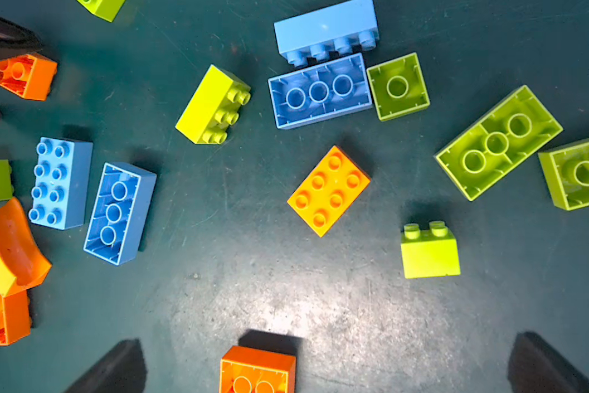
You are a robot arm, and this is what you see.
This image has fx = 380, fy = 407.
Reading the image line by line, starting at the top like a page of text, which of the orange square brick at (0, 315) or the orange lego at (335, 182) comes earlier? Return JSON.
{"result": "the orange lego"}
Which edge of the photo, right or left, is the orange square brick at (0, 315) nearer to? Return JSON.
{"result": "left"}
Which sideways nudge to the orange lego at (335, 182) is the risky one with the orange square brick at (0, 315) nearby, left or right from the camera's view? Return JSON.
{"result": "left"}
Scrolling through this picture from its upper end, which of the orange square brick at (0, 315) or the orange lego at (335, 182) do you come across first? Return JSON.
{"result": "the orange lego"}
